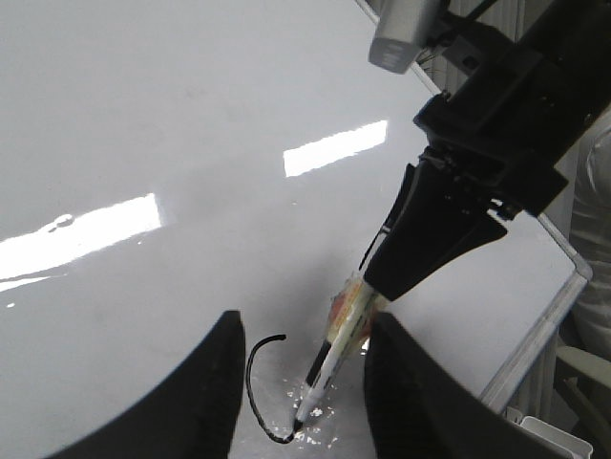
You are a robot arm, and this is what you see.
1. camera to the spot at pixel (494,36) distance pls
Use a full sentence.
In this image, the depth of the spot at pixel (494,36) is roughly 22.7 cm.
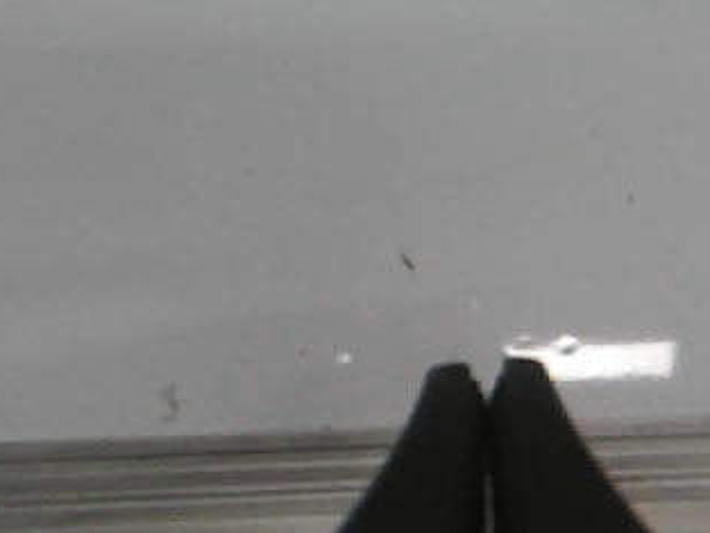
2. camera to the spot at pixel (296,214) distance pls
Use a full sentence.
In this image, the depth of the spot at pixel (296,214) is roughly 17.9 cm.
